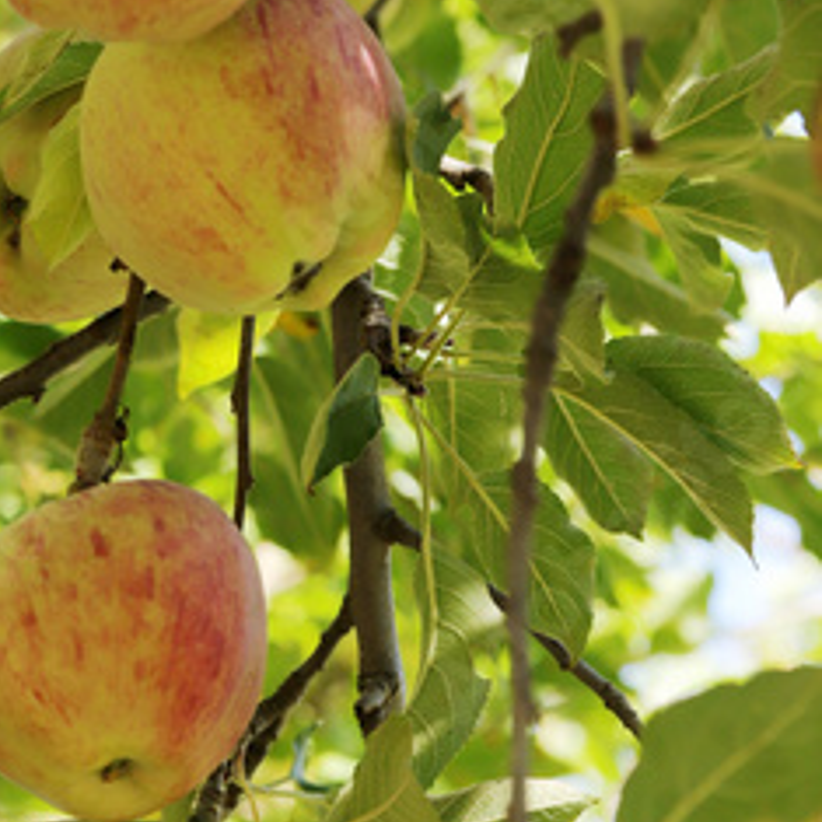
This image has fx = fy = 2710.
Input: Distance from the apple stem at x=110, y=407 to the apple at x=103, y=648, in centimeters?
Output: 6.1 cm
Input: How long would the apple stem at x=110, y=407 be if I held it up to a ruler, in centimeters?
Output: 4.5 cm
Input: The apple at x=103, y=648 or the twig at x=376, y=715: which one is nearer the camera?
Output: the apple
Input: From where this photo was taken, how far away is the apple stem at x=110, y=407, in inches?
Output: 21.9 in
